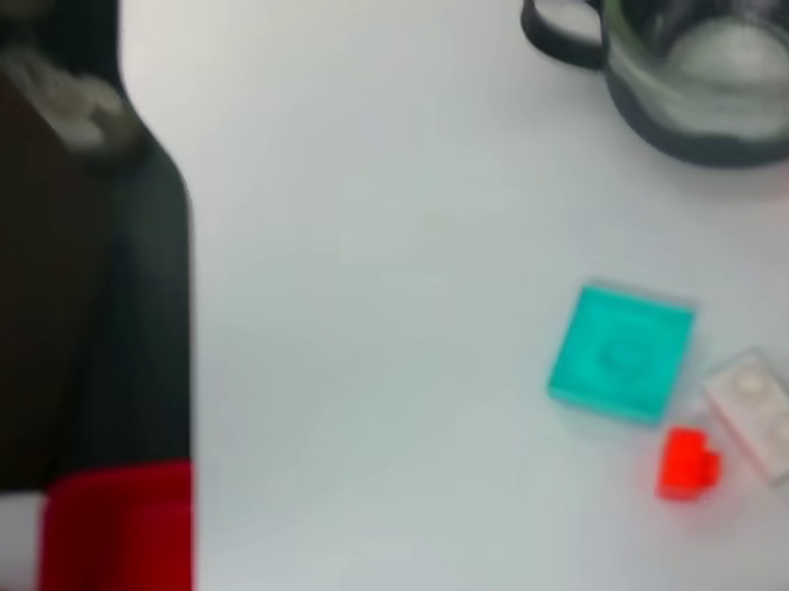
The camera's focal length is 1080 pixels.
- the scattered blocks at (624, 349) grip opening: 3.2 cm.
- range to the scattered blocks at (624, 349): 29.9 cm.
